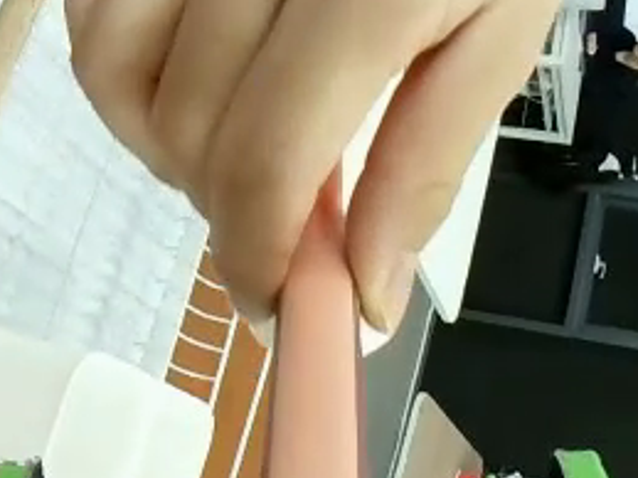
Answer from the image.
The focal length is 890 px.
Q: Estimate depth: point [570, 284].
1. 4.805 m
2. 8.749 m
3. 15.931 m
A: 1
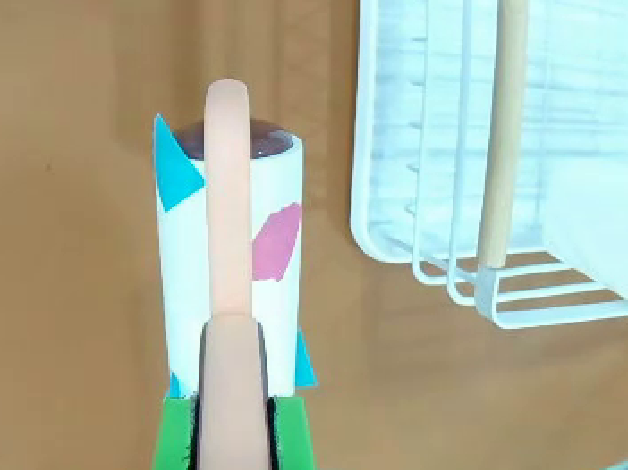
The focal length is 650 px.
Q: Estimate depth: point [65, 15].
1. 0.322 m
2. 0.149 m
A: 1
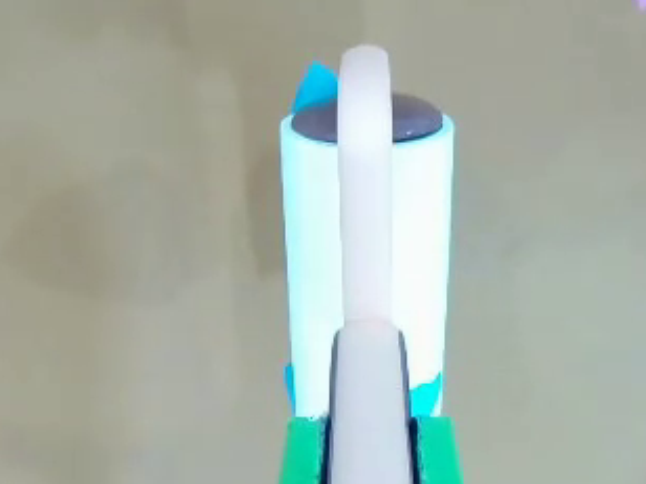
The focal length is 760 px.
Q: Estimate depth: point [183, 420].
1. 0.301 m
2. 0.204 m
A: 1
